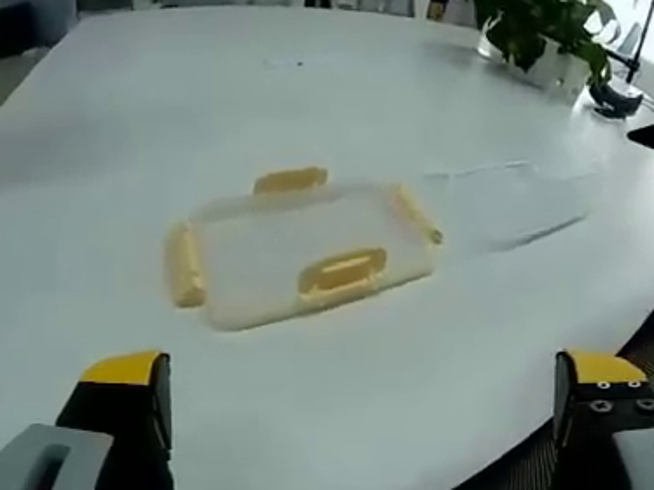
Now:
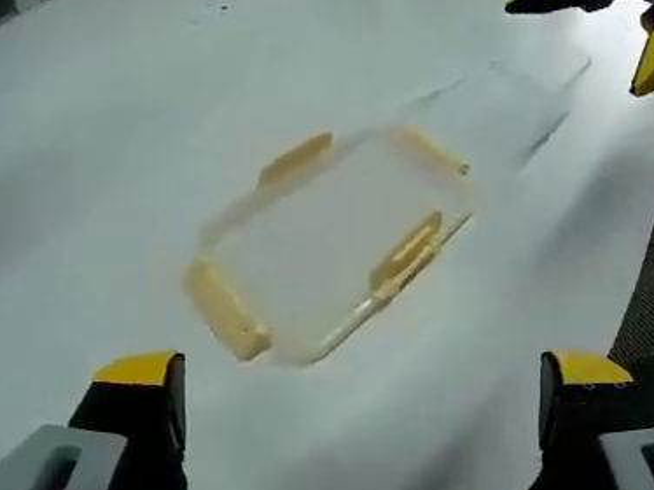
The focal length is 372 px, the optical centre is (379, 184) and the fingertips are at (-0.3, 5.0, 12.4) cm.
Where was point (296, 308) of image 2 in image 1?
[234, 285]
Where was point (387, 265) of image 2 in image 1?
[315, 272]
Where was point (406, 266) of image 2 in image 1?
[339, 285]
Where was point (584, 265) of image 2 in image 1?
[518, 348]
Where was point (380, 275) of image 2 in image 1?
[308, 280]
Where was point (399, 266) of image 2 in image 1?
[330, 280]
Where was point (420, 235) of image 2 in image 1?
[355, 261]
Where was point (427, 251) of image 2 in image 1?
[366, 283]
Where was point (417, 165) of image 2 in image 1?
[394, 218]
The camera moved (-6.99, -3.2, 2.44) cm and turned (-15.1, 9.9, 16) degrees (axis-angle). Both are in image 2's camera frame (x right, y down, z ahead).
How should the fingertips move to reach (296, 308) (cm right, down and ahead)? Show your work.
In image 1: (234, 285)
Lens distortion: significant, but it mostly cancels in the depth
Corrected for the turn = (234, 285) rotated by (15.1, -9.9, -16) degrees = (186, 235)
Disparity in x = 186 - 296 = -110 px
Pixels from centre = 186 - 379 = -193 px
Depth = (focal length × move right - pixels from centre × move ahead) / disparity = (372 × (-6.99) - (-193) × 2.44) / (-110) = (-2600.28 - (-470.92)) / (-110) = -2129.36 / (-110) = 19.4 cm
Right of the camera ≈ -4.6 cm
Down from the camera ≈ 6.9 cm
From the fingertips = (right, down, depth) - fingertips = (-4.6, 6.9, 19.4) - (-0.3, 5.0, 12.4) = (-4.3, 1.9, 7.0) cm
Between the fingers? no
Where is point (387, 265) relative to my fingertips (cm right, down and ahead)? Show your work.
In image 1: (315, 272)
Lens distortion: small
Corrected for the turn = (315, 272) rotated by (15.1, -9.9, -16) degrees = (264, 198)
Disparity in x = 264 - 387 = -123 px
Pixels from centre = 264 - 379 = -115 px
Depth = (focal length × move right - pixels from centre × move ahead) / disparity = (372 × (-6.99) - (-115) × 2.44) / (-123) = (-2600.28 - (-280.6)) / (-123) = -2319.68 / (-123) = 18.9 cm
Right of the camera = (x - centre x) × depth / focal length = (387 - 379) × 18.9 / 372 = 0.4 cm
Down from the camera = (y - centre y) × depth / focal length = (265 - 184) × 18.9 / 372 = 4.1 cm
From the fingertips = (right, down, depth) - fingertips = (0.4, 4.1, 18.9) - (-0.3, 5.0, 12.4) = (0.7, -0.9, 6.5) cm
Between the fingers? no
